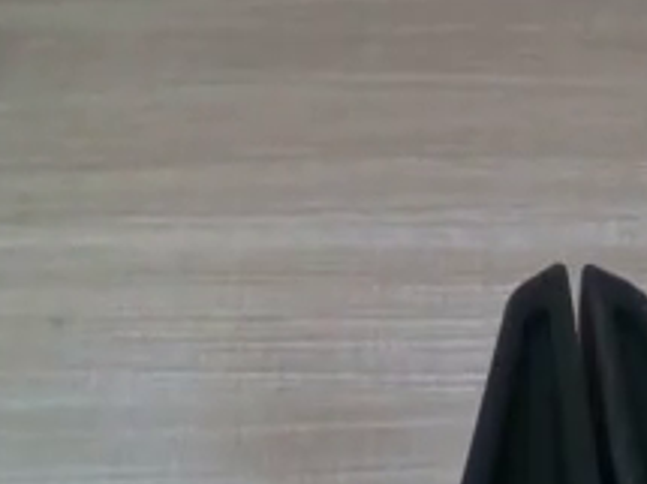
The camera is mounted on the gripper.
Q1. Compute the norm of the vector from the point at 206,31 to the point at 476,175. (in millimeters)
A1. 135

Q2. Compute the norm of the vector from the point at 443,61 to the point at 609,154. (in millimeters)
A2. 78

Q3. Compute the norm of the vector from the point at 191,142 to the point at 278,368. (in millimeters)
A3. 106

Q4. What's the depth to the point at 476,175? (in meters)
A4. 0.351

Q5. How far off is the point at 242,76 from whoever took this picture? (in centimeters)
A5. 40.0

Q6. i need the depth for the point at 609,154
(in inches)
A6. 13.7

